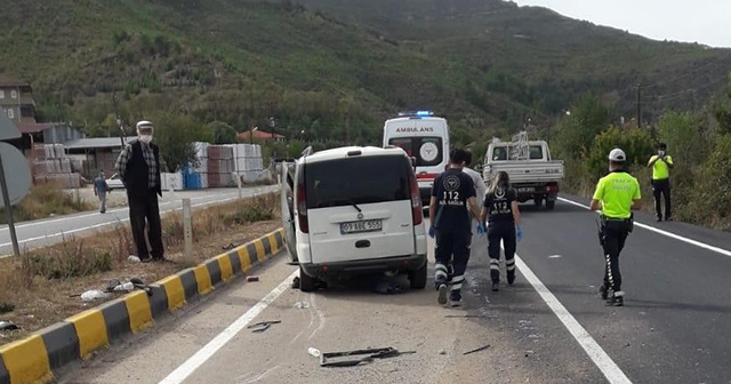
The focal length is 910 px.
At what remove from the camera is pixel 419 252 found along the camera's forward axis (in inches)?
456

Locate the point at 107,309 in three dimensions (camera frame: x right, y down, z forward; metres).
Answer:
(-2.56, 1.16, 9.05)

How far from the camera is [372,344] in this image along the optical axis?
8.48 m

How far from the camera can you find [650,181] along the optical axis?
2517 centimetres

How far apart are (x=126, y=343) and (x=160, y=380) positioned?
173 cm

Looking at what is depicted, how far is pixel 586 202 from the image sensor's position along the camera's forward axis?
104 feet

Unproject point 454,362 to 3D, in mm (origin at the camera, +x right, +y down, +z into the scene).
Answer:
(739, 1426, 7613)

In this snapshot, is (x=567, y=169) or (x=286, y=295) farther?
(x=567, y=169)

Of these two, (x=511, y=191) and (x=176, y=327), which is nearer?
(x=176, y=327)

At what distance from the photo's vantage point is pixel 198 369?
7695mm

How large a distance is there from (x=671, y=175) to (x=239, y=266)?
47.8ft

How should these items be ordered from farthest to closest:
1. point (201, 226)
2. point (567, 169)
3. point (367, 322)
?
point (567, 169) → point (201, 226) → point (367, 322)

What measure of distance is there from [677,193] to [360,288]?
13.9m

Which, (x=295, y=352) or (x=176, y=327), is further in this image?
(x=176, y=327)

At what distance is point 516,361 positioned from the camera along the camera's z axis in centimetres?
754

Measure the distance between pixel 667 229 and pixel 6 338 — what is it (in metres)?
15.2

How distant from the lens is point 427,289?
1196 centimetres

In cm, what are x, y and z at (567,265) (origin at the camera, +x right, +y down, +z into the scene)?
(304, 111, 1374)

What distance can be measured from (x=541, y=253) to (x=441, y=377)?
8827 mm

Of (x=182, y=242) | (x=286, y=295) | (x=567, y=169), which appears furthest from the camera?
(x=567, y=169)

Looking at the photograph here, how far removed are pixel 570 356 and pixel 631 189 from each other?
3.25 meters

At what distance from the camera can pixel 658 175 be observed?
2095 centimetres

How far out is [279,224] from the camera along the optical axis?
22094 mm
